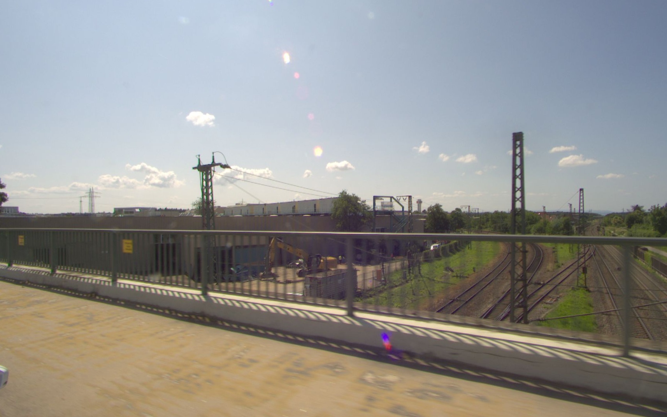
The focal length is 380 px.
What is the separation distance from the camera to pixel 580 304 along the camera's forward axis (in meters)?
39.8

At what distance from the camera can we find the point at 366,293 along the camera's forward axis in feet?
150

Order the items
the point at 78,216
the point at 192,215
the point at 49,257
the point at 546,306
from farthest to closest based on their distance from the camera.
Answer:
the point at 192,215 → the point at 78,216 → the point at 546,306 → the point at 49,257

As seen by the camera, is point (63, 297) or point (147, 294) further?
point (63, 297)

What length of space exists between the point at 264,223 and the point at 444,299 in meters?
42.3

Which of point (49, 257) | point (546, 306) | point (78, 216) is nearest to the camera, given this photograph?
point (49, 257)

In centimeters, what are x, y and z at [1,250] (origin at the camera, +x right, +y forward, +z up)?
(-855, 1013, -106)

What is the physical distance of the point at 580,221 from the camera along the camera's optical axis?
48.8 m

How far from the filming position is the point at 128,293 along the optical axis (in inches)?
248

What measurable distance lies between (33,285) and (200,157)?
17614 mm

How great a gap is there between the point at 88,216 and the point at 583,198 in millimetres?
72161

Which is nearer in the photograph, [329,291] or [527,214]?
[527,214]

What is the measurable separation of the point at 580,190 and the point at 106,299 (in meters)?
55.7

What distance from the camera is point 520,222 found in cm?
1521

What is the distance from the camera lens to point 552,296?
149 ft

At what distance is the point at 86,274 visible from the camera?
303 inches

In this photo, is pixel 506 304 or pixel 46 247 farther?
pixel 506 304

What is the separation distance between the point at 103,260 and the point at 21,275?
3174 millimetres

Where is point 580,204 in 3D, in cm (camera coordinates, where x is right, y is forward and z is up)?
(3222, 4879, 51)

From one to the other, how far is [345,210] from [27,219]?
51537 mm

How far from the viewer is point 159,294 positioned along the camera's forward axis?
19.2 ft

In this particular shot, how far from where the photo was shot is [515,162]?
15.5 meters

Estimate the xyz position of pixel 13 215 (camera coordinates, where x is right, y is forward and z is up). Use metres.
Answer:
(-46.30, 57.04, -1.08)
